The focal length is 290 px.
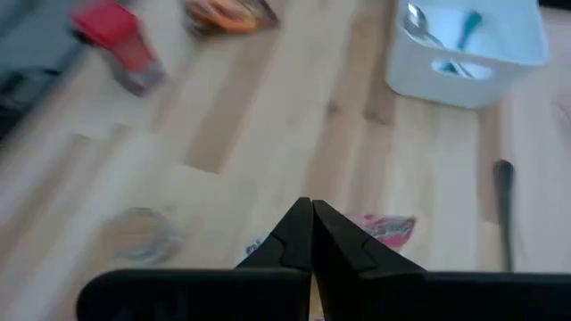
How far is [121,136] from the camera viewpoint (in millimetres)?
322

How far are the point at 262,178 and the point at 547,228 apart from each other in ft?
0.943

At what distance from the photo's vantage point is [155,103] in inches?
13.47

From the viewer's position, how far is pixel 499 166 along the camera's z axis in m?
0.315

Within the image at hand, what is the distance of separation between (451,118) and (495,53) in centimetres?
12.4

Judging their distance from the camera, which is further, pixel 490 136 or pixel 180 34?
pixel 180 34

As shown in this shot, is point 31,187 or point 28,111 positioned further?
point 28,111

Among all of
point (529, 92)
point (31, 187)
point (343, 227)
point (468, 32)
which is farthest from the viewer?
point (468, 32)

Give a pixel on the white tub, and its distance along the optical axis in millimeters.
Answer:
(468, 40), 393 millimeters

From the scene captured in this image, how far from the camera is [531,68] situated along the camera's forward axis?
27.7cm

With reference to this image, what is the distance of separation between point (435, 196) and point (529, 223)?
93 millimetres

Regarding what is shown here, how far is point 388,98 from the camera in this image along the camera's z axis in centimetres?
35.4

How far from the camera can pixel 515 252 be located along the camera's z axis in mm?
275

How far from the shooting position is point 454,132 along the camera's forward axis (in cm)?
33.4

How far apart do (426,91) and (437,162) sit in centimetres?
8.6

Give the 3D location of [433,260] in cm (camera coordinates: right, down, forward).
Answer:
(13.7, 9.2, 27.0)

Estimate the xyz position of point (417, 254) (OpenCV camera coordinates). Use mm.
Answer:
(123, 86, 272)

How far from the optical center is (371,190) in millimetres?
300
